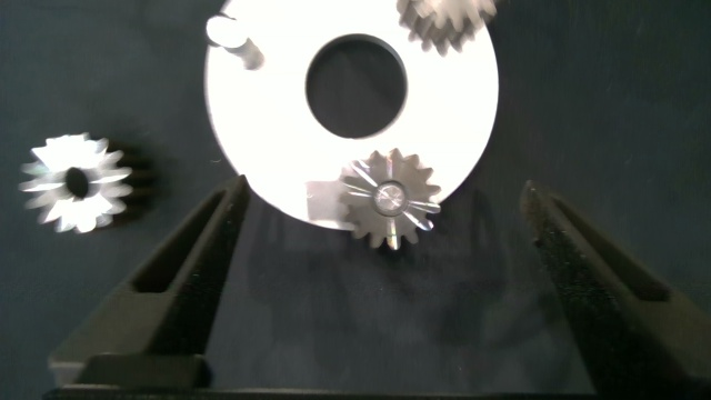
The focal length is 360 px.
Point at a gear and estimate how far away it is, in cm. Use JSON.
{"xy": [389, 193], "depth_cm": 13.4}
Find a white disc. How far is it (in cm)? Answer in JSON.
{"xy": [290, 156], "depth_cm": 17.2}
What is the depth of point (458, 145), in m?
0.176
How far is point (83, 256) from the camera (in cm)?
17.8
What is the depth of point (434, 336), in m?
0.189
